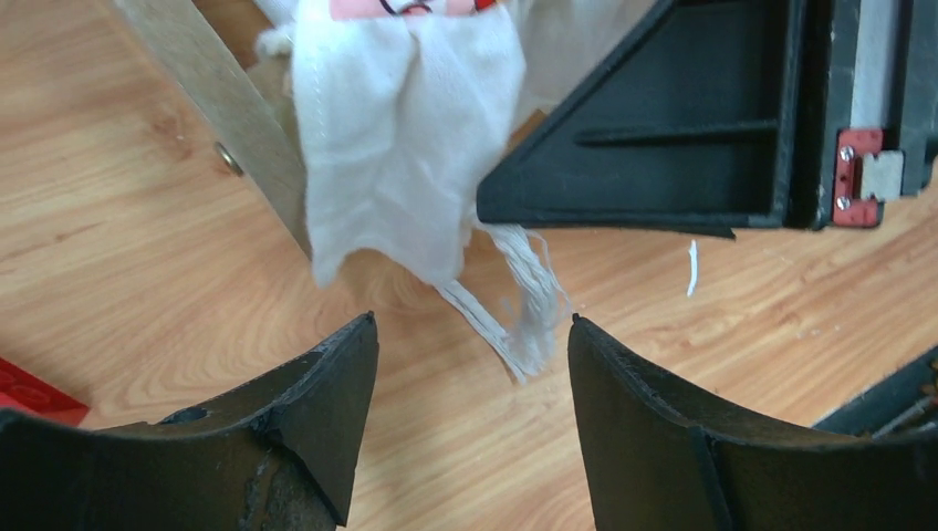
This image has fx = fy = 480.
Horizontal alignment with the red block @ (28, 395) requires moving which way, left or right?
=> Left.
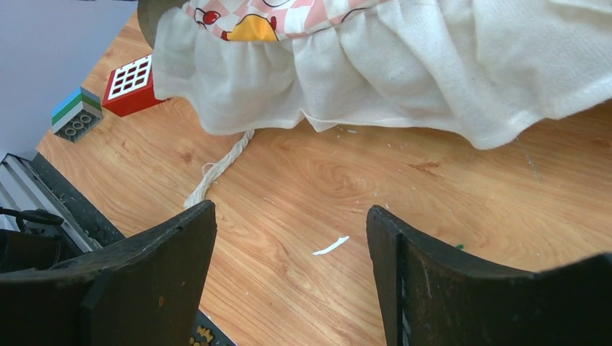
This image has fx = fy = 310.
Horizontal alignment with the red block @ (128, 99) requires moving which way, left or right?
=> Left.
